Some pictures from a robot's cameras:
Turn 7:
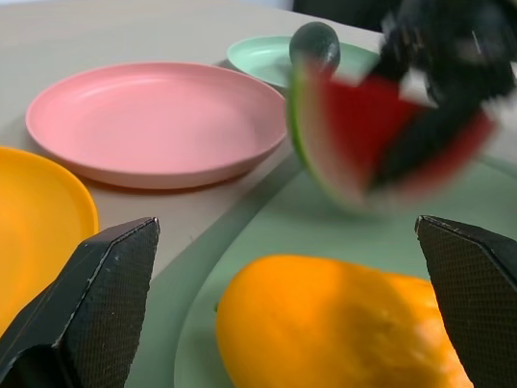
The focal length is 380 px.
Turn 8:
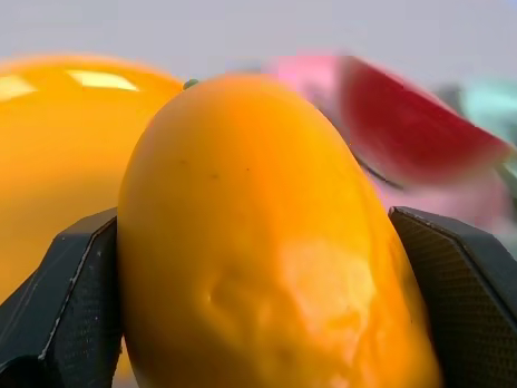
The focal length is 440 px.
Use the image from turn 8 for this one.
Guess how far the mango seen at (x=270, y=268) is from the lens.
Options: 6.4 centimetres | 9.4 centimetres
6.4 centimetres
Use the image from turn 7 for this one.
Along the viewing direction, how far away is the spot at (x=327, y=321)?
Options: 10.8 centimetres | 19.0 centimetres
10.8 centimetres
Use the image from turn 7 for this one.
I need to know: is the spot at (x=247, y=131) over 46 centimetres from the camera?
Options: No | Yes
No
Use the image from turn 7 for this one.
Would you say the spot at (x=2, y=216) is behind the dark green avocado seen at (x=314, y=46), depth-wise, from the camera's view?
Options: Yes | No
No
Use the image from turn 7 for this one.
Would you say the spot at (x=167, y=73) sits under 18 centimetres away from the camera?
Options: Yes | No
No
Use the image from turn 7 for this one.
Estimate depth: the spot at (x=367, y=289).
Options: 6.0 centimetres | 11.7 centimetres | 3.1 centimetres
11.7 centimetres
